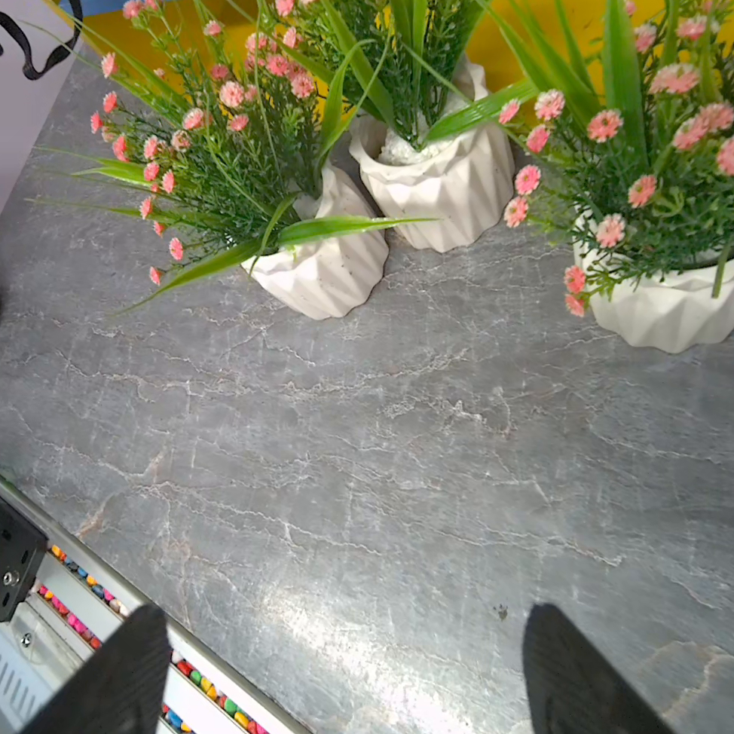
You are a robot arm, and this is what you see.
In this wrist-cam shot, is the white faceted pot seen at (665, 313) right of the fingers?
yes
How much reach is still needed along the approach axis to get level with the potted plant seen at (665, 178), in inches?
about 4.7in
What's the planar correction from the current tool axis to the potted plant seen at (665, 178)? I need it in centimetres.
right by 11.0cm; up by 5.9cm
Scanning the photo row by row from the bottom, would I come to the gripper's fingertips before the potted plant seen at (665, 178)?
yes
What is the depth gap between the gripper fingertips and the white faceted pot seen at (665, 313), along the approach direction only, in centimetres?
about 14.9cm
